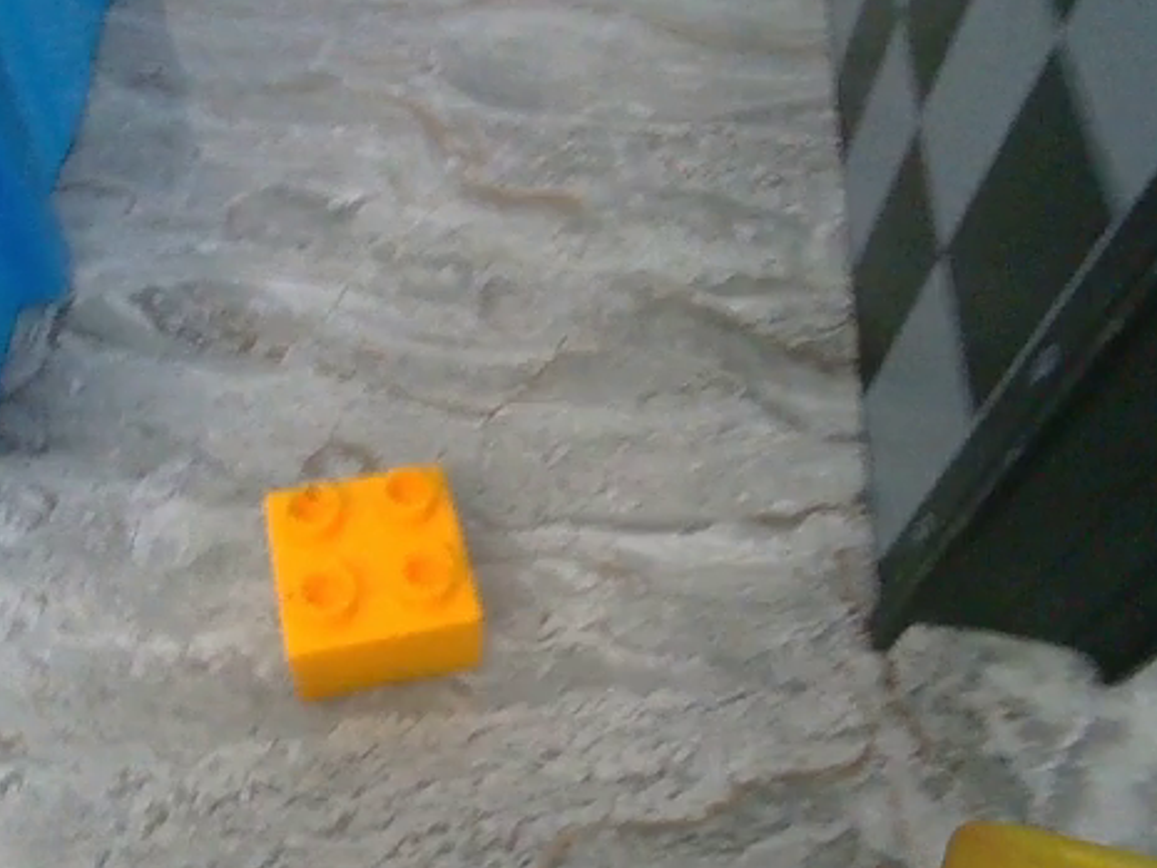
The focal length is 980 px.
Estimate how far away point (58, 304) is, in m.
0.218
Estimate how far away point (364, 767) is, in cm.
15.9
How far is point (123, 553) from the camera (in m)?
0.182
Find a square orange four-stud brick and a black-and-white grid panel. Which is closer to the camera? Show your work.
Square orange four-stud brick: at (376, 573), depth ~ 15.9 cm
Black-and-white grid panel: at (1063, 282), depth ~ 12.5 cm
Comparison: 12.5 < 15.9
Closer to the camera: black-and-white grid panel
